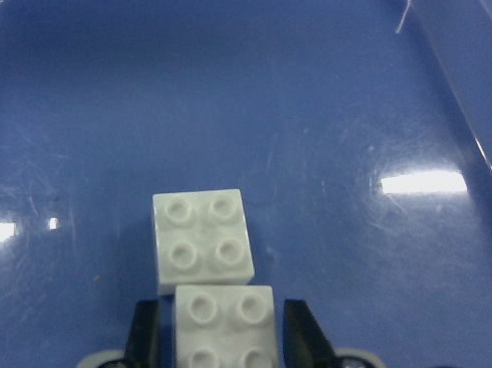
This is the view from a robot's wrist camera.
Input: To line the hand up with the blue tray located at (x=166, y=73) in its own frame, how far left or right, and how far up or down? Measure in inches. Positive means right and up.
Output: (-0.9, 3.7)
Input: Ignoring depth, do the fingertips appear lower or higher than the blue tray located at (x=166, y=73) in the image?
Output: lower
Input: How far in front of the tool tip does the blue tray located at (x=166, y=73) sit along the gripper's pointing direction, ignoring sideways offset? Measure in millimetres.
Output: 62
